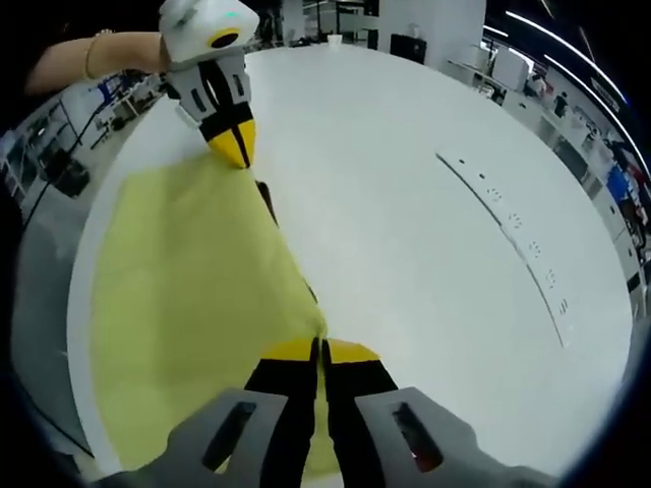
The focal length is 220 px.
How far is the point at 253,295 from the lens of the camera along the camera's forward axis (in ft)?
0.456

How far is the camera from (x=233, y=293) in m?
0.138

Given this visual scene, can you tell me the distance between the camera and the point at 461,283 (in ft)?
0.480

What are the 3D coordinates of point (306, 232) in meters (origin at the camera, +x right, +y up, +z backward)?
(-0.012, 0.010, -0.177)

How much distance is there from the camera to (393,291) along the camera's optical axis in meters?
0.148

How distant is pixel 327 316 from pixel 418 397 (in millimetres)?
92

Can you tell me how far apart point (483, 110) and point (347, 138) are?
483mm

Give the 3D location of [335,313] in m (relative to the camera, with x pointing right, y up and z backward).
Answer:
(0.009, -0.047, -0.141)

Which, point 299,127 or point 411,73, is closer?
point 299,127

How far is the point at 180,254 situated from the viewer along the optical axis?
0.156 meters

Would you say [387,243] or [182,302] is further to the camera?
[387,243]

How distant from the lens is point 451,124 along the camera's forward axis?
292mm

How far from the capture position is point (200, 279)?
0.143m

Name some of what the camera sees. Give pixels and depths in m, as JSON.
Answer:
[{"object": "garment", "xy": [184, 306], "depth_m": 0.130}]

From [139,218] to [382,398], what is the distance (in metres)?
0.276

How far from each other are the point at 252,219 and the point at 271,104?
29.6cm

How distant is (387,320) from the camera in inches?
5.37

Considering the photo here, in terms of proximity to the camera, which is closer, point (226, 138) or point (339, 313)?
point (339, 313)
